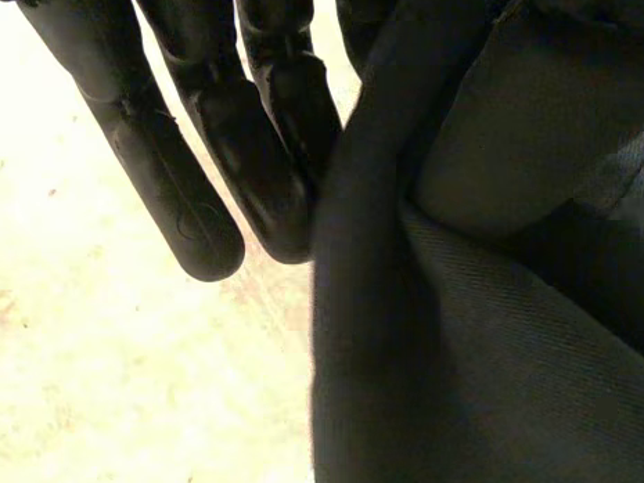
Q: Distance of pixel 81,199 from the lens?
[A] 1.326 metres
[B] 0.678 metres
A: [B] 0.678 metres
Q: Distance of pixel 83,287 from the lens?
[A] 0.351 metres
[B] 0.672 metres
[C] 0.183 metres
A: [B] 0.672 metres
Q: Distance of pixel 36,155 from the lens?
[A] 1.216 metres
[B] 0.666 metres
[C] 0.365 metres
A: [B] 0.666 metres
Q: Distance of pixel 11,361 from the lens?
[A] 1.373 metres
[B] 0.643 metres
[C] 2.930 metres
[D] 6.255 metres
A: [B] 0.643 metres
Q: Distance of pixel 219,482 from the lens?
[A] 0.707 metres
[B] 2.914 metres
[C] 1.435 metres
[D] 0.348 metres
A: [A] 0.707 metres
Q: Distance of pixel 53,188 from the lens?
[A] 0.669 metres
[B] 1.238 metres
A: [A] 0.669 metres
